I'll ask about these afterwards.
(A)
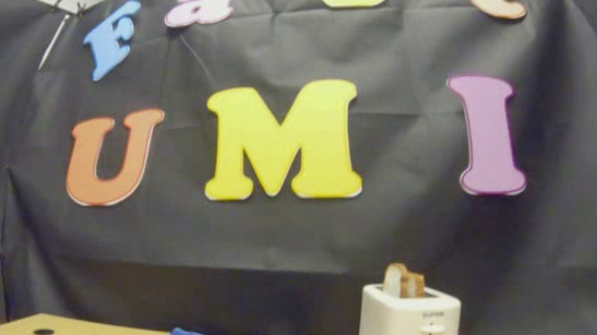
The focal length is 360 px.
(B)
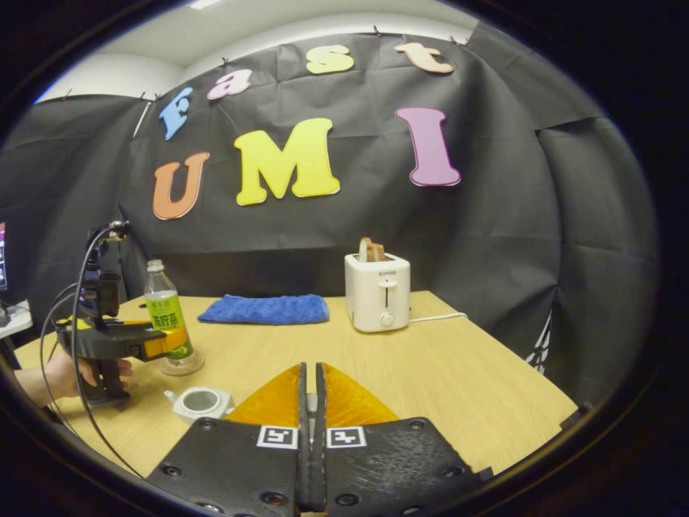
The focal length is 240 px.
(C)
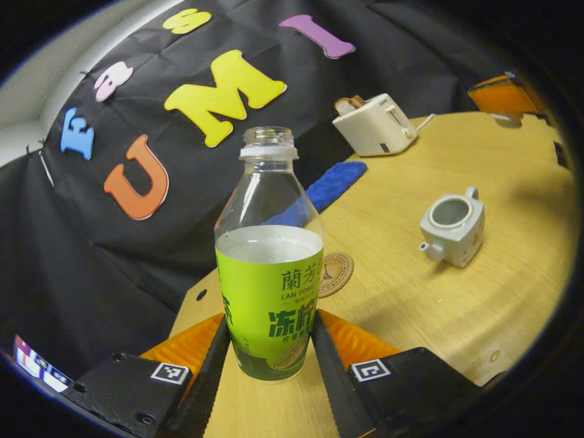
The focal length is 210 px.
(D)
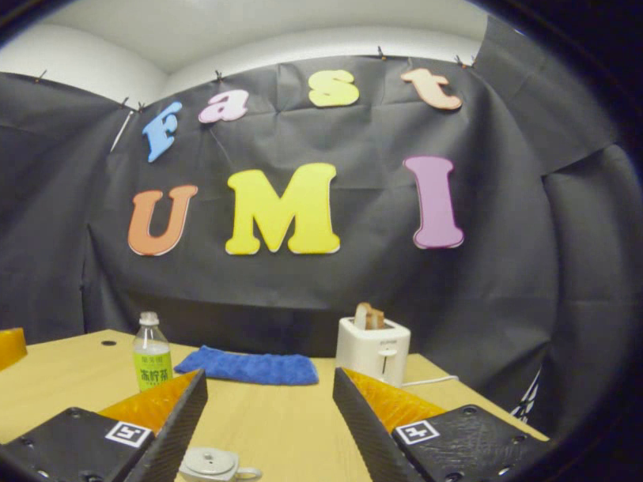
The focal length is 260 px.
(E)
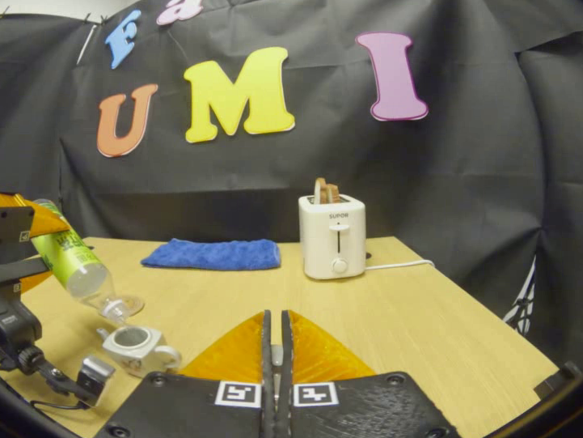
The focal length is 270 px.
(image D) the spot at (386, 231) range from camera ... 701 millimeters
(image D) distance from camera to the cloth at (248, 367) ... 540 millimeters
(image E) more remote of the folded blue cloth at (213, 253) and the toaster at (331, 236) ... the folded blue cloth
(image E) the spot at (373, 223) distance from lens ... 719 millimeters
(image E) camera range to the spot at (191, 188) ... 759 millimeters
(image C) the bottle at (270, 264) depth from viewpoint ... 91 millimeters
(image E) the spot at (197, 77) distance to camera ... 707 millimeters
